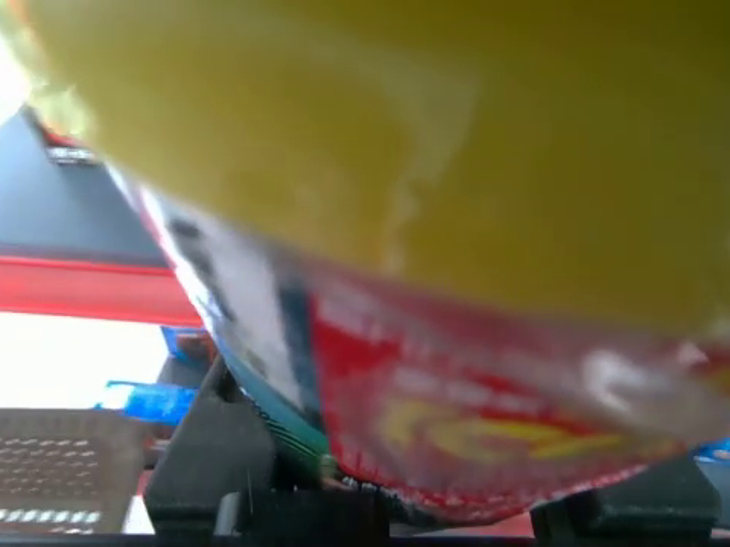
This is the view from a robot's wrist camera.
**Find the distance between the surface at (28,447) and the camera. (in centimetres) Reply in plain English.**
28.6 cm or so.

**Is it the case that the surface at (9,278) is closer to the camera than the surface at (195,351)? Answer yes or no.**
yes

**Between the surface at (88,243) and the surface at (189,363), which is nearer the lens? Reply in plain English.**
The surface at (88,243), it seems.

